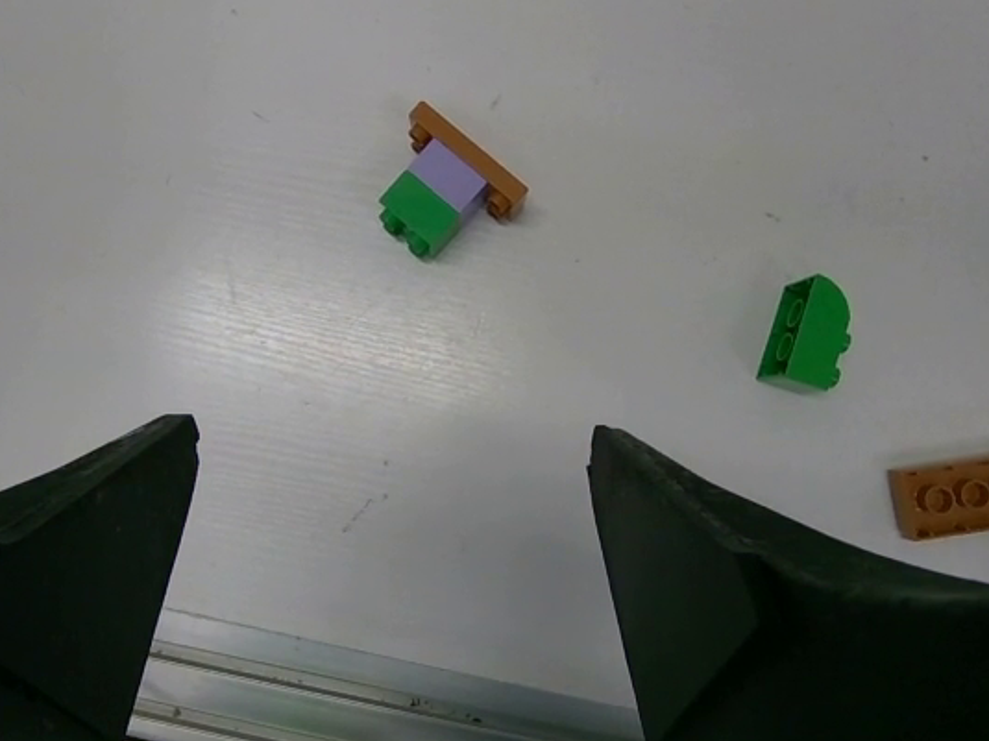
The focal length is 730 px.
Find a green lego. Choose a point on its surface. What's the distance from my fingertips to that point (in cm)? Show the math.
Where the fingertips would meet: pixel (388, 439), depth: about 14.9 cm
Green lego: pixel (810, 331), depth: about 30.8 cm
Forward = object depth - fingertip depth = 30.8 - 14.9 = 15.9 cm
Right of the fingertips: about 17.4 cm
Down from the fingertips: about -2.8 cm
Total distance = sqrt(forward^2 + right^2 + down^2) = sqrt(15.9^2 + 17.4^2 + (-2.8)^2) = 23.7 cm
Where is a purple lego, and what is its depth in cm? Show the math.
Position in the image: (444, 174)
Edge pixels: (421, 154), (479, 203)
Span in the image = sqrt((479 - 421)^2 + (203 - 154)^2) = 76 px
True span: about 3.4 cm
Depth = focal length * true span / span in the image = 730 * 3.4 / 76 = 32.7 cm
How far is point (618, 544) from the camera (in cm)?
12.6
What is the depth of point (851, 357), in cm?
33.6
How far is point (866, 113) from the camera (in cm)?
34.4
